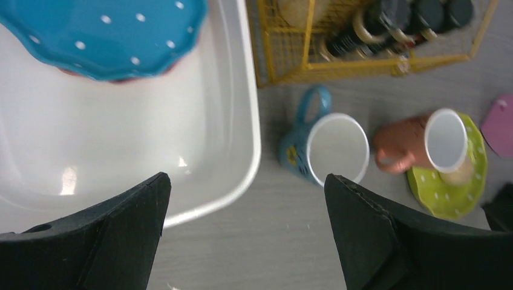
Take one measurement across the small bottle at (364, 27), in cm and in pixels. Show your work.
Physical size ≈ 9.7 cm
Endpoints: (323, 40), (410, 13)
Size in pixels = √((410 - 323)² + (40 - 13)²) = 91 px
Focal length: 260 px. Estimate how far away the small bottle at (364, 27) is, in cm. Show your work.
Depth = focal length · physical size / size in pixels = 260 · 9.7 / 91 = 27.7 cm
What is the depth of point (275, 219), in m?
0.368
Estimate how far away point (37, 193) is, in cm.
26.7
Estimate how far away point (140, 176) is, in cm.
30.4
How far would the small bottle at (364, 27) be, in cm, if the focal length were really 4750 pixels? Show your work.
Depth = focal length · physical size / size in pixels = 4750 · 9.7 / 91 = 506.3 cm
